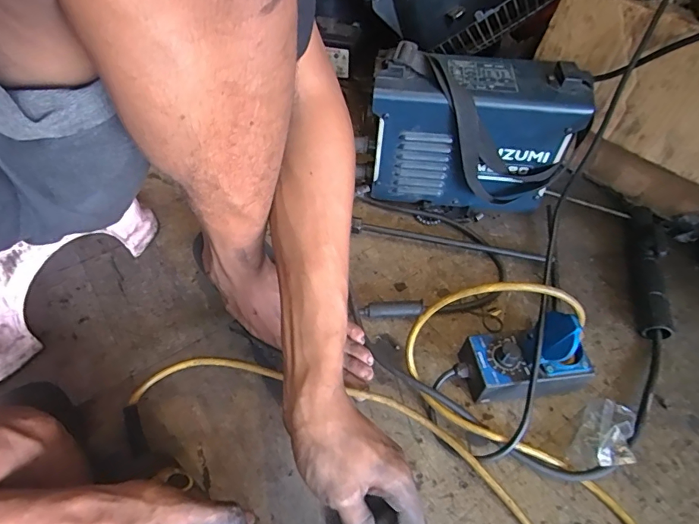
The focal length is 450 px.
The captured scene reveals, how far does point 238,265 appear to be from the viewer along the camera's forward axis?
0.401 m

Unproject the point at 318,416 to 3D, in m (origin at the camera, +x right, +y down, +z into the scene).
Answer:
(-0.021, 0.105, 0.302)

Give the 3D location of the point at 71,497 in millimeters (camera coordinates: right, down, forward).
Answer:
(-189, 160, 298)

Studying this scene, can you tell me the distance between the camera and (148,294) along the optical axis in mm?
548

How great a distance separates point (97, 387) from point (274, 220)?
299 mm

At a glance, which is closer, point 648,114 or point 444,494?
point 444,494

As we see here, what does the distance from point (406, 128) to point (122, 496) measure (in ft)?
1.597

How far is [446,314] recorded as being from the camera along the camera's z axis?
1.802ft

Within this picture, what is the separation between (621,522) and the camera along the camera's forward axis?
1.358 ft

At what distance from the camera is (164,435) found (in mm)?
447

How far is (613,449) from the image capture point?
1.425 feet

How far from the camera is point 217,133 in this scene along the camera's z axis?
235 mm

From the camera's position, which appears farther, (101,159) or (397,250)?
(397,250)

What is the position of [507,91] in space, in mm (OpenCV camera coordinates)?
(193, -209, 551)

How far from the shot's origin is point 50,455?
0.338 m

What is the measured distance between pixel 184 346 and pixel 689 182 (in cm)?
64.7

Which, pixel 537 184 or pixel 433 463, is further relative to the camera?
pixel 537 184

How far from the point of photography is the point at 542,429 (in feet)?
1.536

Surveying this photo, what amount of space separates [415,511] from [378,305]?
0.831 feet

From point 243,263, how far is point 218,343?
15.7 cm

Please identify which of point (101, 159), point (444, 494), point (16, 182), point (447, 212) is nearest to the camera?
point (101, 159)

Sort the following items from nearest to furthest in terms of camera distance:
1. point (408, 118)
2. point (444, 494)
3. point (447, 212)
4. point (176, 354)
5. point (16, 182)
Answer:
point (16, 182) → point (444, 494) → point (176, 354) → point (408, 118) → point (447, 212)
